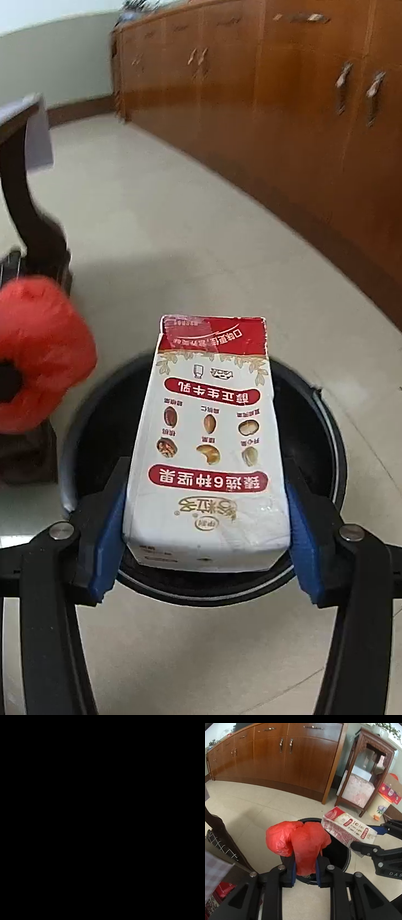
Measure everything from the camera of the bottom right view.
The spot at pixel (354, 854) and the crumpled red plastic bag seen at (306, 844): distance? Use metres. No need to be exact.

Roughly 0.59 m in a straight line.

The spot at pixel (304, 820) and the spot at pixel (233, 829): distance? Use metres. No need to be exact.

Roughly 0.56 m in a straight line.

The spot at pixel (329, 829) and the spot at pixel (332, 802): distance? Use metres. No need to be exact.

Roughly 0.76 m in a straight line.

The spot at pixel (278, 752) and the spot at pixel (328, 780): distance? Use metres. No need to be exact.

Roughly 0.49 m in a straight line.

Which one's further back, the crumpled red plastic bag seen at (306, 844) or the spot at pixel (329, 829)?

The spot at pixel (329, 829) is the more distant one.

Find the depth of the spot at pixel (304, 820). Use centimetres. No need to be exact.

It's roughly 35 cm from the lens.

